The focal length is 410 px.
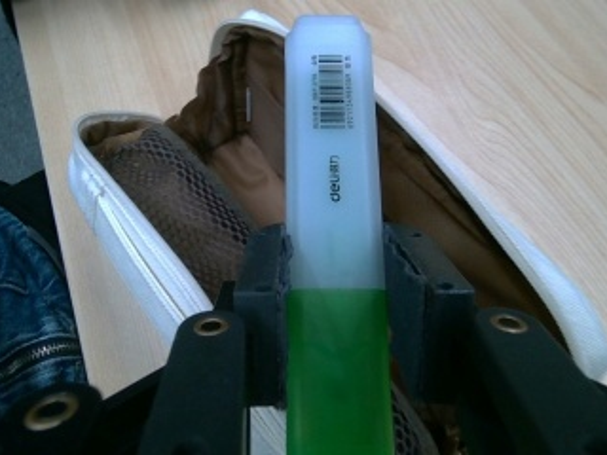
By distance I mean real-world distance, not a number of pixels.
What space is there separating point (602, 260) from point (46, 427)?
0.886 feet

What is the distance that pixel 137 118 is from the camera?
20.8cm

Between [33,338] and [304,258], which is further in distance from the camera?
[33,338]

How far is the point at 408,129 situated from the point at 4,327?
254mm

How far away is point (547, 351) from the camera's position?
6.1 cm

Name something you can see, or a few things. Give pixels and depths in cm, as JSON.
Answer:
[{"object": "highlighter", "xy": [332, 171], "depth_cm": 8.6}, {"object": "case", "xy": [173, 200], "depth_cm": 17.9}]

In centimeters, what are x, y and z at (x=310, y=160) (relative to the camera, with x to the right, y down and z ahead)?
(0.1, -1.4, 8.6)

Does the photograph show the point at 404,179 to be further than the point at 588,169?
No

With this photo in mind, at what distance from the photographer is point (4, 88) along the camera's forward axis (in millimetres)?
1147

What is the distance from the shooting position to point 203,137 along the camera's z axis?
24.4cm

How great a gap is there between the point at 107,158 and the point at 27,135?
44.23 inches

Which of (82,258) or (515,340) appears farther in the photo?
(82,258)

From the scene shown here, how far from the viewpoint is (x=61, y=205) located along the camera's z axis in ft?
0.841

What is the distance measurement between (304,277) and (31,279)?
0.270 metres

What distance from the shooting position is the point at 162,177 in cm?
18.3

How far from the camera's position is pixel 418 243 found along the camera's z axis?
0.279 ft

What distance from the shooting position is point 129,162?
0.187 m

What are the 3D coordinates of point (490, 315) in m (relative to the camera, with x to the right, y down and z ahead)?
(0.032, 0.015, 0.070)
